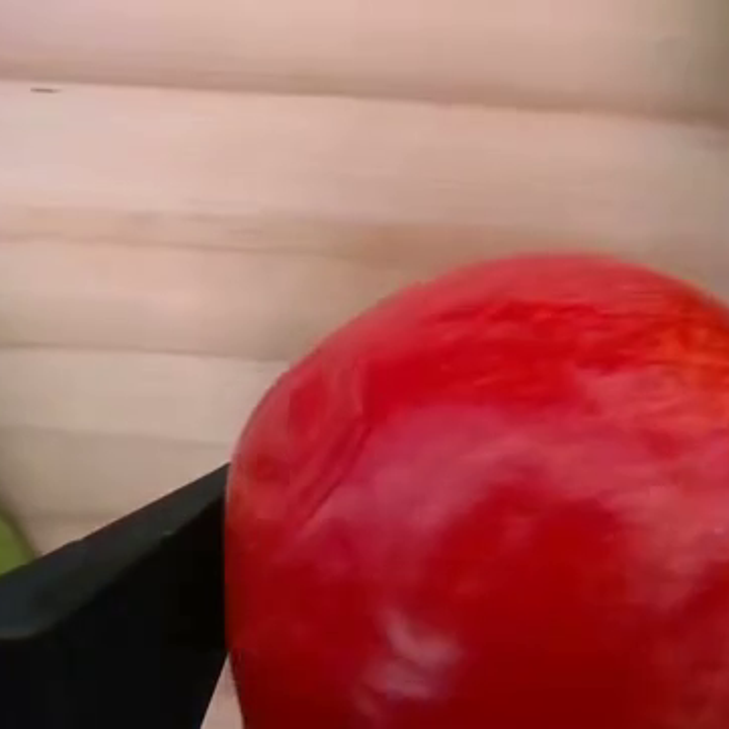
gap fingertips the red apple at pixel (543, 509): 4.8 centimeters
